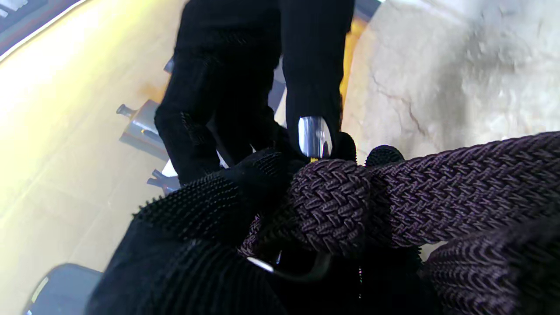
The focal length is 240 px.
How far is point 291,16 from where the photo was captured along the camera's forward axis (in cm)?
8.8

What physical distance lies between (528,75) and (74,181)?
0.552 metres

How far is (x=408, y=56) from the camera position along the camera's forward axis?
414 mm

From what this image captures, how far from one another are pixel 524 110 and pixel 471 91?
0.228ft

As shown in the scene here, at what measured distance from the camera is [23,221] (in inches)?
12.53

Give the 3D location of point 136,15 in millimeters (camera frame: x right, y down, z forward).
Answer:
(-304, -331, 524)

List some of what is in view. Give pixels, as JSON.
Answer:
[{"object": "braided belt", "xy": [459, 193]}]

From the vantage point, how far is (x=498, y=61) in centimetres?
23.5

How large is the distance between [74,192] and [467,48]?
563mm

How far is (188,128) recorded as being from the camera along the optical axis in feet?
0.350

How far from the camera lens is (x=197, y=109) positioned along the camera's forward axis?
0.368 feet

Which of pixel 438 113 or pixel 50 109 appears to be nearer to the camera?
pixel 438 113

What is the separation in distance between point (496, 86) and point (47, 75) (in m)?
0.630

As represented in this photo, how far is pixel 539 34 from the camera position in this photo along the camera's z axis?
20.2 cm

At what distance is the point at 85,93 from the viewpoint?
41.4 cm

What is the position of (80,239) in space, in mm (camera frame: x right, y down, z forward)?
(-274, 105, 335)

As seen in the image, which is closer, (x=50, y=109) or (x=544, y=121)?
(x=544, y=121)

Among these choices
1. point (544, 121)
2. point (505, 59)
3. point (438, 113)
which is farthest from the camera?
point (438, 113)
